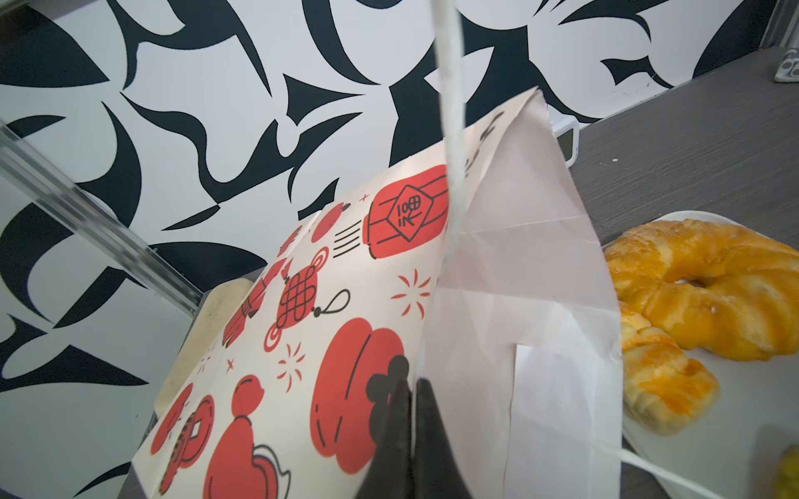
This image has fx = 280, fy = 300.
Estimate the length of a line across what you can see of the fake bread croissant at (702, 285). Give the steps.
Real size ≈ 11.3 cm
Edge pixels: (702, 221), (702, 347)
Size in pixels = 347 - 221 = 126 px
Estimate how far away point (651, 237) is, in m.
0.268
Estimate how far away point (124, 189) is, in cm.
42.0
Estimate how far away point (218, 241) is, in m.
0.501
